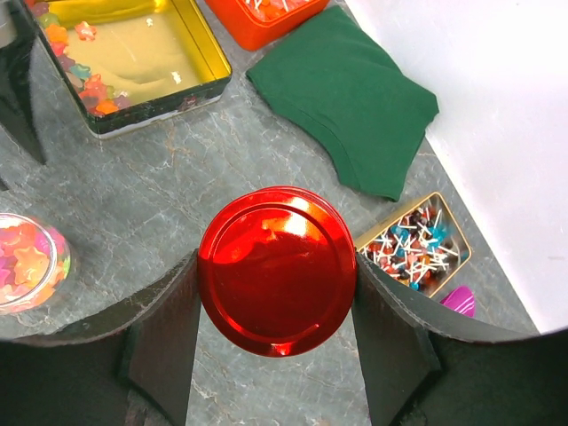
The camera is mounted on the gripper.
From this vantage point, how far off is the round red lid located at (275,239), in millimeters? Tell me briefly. Along the camera's viewing axis, the round red lid located at (275,239) is 133 mm out.
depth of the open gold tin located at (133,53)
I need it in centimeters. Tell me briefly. The camera sees the open gold tin located at (133,53) at a depth of 41.7 cm.
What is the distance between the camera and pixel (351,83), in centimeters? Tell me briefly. Pixel (351,83) appears at a camera distance of 53.1 cm.
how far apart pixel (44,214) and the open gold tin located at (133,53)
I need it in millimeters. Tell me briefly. The distance of pixel (44,214) from the open gold tin located at (133,53) is about 215 mm.
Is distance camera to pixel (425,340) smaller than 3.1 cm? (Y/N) N
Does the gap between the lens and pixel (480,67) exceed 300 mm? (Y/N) Y
